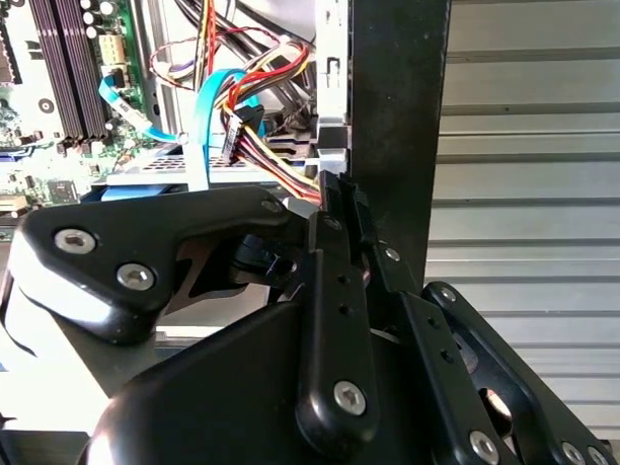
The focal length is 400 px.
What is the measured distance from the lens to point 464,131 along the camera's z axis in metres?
0.329

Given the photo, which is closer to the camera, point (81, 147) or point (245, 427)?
point (245, 427)

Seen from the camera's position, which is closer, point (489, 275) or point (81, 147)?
point (81, 147)

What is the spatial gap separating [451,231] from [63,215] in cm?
33.9

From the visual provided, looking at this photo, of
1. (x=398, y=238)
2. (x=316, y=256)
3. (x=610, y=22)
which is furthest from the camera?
(x=610, y=22)

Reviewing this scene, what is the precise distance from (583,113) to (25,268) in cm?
38.1

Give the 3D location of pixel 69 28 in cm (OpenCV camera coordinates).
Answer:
(-17.3, -14.7, 28.5)

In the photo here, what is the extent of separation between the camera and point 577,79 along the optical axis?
1.014ft

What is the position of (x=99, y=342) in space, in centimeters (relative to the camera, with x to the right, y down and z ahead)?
(-3.8, 2.0, 7.2)

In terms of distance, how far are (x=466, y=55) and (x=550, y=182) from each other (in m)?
0.134

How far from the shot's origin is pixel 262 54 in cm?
23.8

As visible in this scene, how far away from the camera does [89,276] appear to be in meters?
0.070

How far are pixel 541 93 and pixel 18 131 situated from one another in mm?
422

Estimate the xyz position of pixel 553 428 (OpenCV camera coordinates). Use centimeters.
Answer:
(5.2, 4.2, 8.5)

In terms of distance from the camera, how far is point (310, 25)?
11.67 inches

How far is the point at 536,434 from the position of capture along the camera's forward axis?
86mm

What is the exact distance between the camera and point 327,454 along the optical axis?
0.062 meters

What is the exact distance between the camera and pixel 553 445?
8.1cm

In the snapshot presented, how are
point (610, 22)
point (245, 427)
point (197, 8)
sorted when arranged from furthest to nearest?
point (610, 22), point (197, 8), point (245, 427)

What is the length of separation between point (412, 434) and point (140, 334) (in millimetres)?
53

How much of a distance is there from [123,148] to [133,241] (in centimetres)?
27.9

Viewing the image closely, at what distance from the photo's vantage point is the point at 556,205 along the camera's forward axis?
1.154ft

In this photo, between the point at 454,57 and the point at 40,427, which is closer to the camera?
the point at 454,57
